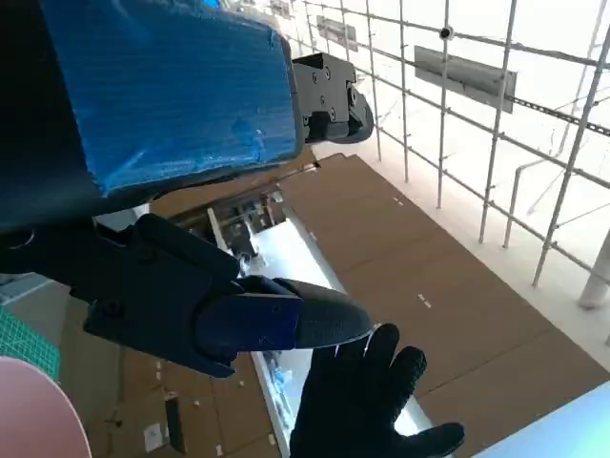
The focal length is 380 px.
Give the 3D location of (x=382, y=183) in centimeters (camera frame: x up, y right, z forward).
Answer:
(44.4, 73.3, 348.4)

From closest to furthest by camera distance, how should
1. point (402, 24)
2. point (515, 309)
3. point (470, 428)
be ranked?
1. point (470, 428)
2. point (515, 309)
3. point (402, 24)

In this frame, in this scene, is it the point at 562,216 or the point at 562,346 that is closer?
the point at 562,346

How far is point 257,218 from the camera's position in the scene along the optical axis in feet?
12.270

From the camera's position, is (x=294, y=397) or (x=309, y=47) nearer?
(x=294, y=397)

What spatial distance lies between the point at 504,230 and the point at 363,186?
1.251 metres

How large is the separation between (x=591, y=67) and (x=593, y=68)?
1.2 centimetres

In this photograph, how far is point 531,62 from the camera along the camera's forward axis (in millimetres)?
2442

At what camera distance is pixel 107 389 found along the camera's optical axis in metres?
2.066

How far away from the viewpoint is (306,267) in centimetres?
319.1

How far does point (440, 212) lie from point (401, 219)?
0.645 m

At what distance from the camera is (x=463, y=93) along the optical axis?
2.970 metres

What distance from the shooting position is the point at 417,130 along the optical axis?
3.707m

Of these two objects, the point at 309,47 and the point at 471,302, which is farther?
the point at 309,47

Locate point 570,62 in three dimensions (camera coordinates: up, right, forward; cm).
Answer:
(102.5, 161.8, 224.7)

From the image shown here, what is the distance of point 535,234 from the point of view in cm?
279.8

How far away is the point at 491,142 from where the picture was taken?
9.711 ft

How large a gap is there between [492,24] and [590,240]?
5.380 ft

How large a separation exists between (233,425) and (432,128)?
2.996 meters

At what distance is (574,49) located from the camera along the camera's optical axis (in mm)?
2195

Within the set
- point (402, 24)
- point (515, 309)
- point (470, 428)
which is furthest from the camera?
point (402, 24)

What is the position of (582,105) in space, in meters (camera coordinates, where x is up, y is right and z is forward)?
(0.775, 1.717, 2.277)

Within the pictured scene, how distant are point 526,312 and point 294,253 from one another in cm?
186.8
